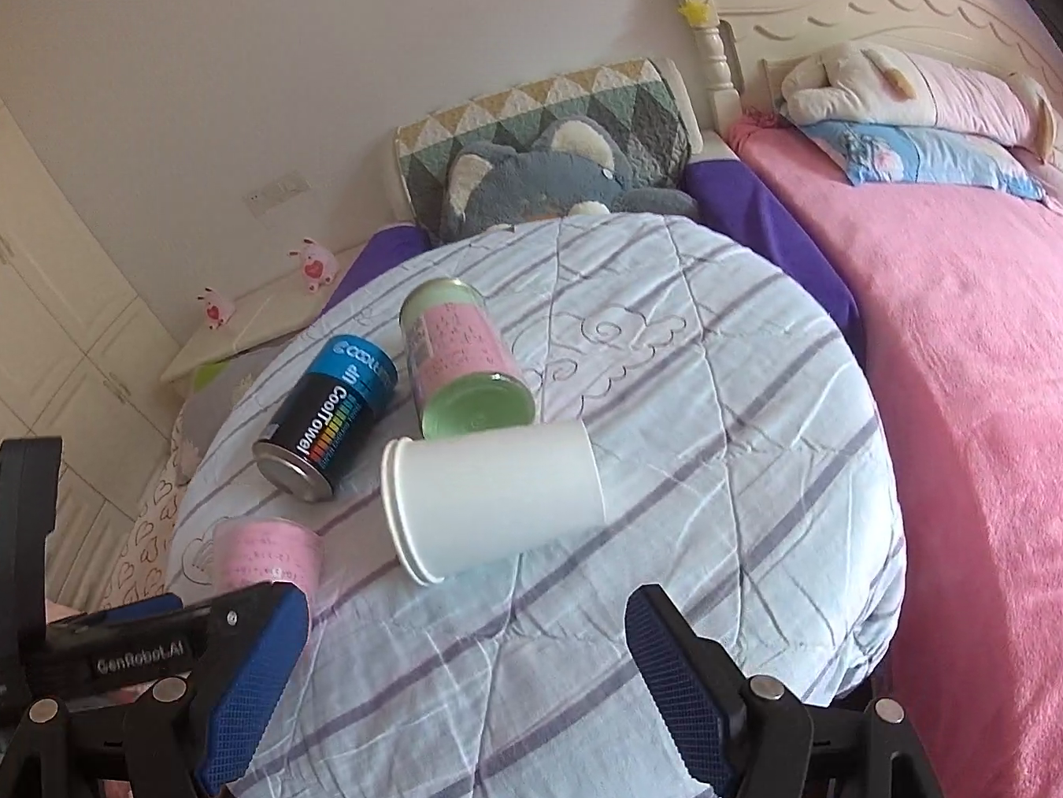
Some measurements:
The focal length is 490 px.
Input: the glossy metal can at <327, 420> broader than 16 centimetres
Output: no
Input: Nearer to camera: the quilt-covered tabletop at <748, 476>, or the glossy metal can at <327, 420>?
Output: quilt-covered tabletop
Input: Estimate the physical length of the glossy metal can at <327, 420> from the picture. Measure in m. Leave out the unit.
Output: 0.124
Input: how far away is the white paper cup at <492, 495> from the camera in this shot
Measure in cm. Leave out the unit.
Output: 20.6
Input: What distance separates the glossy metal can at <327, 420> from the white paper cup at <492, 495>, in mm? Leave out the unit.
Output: 151
